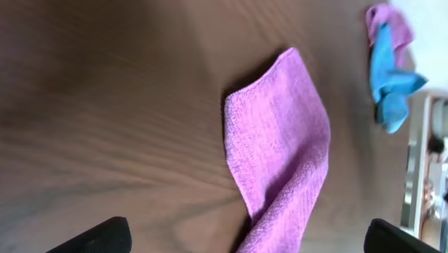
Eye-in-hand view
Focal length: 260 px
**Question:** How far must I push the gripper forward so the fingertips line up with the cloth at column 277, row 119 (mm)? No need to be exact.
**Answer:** 211

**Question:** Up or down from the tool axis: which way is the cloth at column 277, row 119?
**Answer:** down

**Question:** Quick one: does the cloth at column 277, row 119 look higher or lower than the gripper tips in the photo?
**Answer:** higher

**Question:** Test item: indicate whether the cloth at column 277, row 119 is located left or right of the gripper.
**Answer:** right

